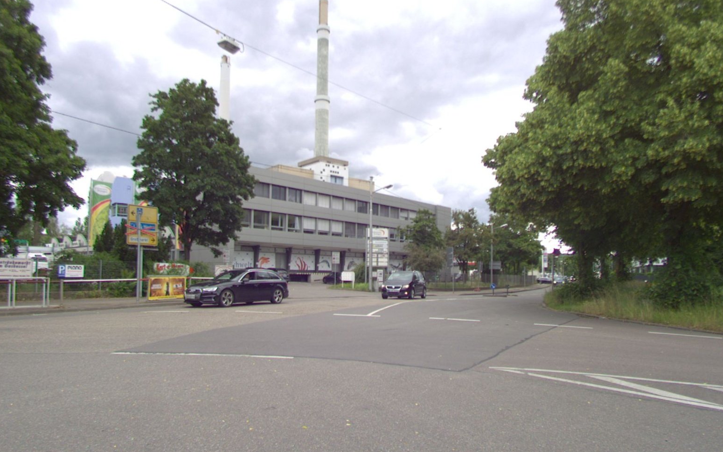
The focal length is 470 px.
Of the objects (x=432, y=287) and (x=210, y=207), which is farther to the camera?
(x=432, y=287)

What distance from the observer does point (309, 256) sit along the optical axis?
60739mm

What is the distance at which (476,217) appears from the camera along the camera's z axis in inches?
2348

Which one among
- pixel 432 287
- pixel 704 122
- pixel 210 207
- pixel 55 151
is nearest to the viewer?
pixel 704 122

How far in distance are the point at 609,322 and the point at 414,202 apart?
2336 inches

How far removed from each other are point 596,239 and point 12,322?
25.7 m

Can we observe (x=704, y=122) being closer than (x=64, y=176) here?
Yes

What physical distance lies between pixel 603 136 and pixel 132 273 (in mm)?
19524

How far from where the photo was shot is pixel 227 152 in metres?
24.5

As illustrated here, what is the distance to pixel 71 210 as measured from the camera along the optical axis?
63.6 ft

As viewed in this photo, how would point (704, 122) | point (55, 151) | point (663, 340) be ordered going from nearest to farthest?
point (663, 340)
point (704, 122)
point (55, 151)

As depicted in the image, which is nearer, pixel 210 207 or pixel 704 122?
pixel 704 122

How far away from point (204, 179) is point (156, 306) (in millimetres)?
9506

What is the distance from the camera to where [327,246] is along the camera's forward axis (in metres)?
59.1

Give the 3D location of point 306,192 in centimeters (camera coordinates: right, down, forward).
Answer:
(-683, -400, 5746)

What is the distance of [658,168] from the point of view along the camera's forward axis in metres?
15.8

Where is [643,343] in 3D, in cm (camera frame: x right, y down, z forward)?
(586, 238, 988)

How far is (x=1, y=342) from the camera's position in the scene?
7931 mm

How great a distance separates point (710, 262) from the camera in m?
16.6

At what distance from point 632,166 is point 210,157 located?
735 inches

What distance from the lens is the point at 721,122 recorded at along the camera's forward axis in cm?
1520

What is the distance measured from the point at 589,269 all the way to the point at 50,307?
1002 inches

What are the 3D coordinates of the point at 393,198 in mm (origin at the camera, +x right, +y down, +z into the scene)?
(4671, -3999, 70239)
